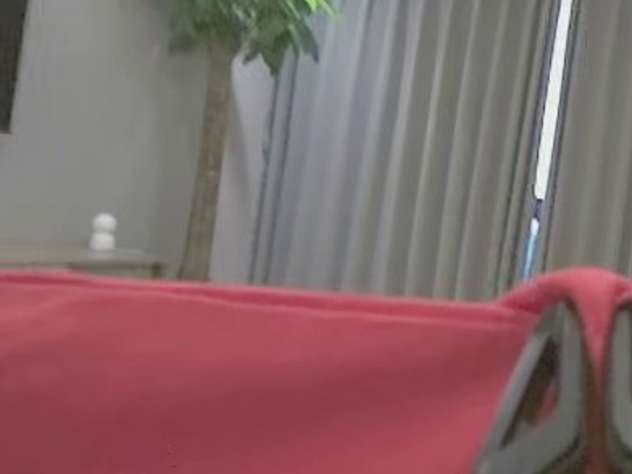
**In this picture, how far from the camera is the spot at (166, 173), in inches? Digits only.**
145.7

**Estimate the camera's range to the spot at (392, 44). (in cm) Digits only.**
396.1

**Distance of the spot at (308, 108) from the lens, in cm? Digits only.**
415.6

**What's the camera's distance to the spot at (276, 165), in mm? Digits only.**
4223

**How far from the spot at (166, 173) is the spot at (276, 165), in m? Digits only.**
0.670

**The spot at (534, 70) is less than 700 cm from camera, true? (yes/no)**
yes

